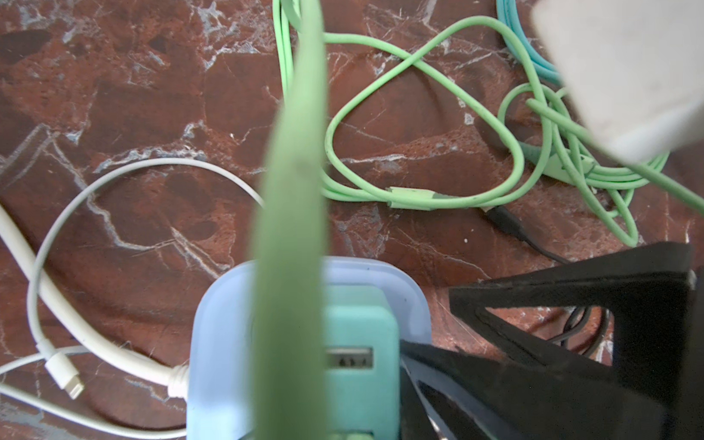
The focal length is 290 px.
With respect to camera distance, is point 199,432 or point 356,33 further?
point 356,33

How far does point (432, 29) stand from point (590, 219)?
13.2 centimetres

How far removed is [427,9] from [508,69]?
55mm

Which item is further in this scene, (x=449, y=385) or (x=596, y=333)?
(x=596, y=333)

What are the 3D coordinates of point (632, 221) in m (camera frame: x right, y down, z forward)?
(0.147, 0.001, 0.152)

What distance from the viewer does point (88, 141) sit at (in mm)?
146

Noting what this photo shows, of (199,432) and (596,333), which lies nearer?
(199,432)

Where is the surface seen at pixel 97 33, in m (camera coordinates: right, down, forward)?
(-0.131, -0.090, 0.148)

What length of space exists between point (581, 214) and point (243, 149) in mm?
187

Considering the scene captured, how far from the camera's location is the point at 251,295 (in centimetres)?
11.1

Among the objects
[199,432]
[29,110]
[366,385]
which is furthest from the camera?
[29,110]

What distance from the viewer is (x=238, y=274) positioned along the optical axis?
0.116m

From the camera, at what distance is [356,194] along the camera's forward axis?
14.6 cm

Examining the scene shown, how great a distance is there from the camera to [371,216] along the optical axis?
154 mm

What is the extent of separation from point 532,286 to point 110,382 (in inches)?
7.66

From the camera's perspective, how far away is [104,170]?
0.480ft

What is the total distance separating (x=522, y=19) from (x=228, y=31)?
0.163m

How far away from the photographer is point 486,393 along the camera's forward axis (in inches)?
2.89

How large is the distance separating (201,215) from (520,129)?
177 mm

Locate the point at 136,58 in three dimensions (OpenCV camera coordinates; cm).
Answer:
(-11.2, -7.8, 14.9)

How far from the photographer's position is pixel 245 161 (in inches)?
5.94

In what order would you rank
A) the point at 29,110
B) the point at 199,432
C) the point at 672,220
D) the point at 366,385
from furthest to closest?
the point at 672,220 > the point at 29,110 > the point at 199,432 > the point at 366,385

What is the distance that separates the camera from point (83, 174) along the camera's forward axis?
145 mm
